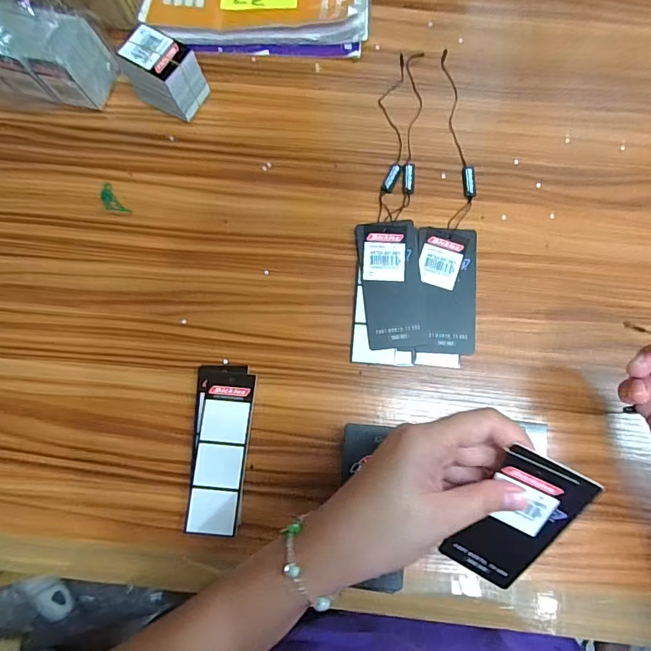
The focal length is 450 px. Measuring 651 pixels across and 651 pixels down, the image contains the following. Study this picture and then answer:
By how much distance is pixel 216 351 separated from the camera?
0.38 metres

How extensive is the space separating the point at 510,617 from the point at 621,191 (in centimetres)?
36.1

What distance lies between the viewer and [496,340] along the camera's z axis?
1.154ft

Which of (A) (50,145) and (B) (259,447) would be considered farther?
(A) (50,145)

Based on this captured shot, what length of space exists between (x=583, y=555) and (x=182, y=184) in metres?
0.45

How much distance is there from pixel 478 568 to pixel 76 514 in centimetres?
30.4

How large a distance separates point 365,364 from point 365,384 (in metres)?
0.02

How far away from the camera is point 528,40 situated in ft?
1.39

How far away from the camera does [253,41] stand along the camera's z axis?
442 millimetres

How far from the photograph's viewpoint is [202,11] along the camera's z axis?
45.1cm

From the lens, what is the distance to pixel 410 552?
0.688ft

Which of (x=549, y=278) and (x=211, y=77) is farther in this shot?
(x=211, y=77)

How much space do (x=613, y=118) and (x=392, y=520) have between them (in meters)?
0.41

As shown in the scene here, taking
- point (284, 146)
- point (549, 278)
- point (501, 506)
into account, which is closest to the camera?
point (501, 506)

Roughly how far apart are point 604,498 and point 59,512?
42.3 centimetres

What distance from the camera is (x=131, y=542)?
347mm

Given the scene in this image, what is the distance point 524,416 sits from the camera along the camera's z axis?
336 mm

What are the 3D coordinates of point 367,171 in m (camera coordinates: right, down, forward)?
(0.040, -0.135, 0.405)

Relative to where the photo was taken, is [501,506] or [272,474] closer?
[501,506]

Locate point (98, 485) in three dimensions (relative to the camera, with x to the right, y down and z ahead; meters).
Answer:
(-0.176, 0.128, 0.363)

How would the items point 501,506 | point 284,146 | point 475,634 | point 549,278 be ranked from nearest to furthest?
point 501,506, point 475,634, point 549,278, point 284,146

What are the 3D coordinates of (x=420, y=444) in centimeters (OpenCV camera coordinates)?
(4.9, 6.1, 21.7)

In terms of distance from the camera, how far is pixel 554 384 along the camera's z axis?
33.8 cm
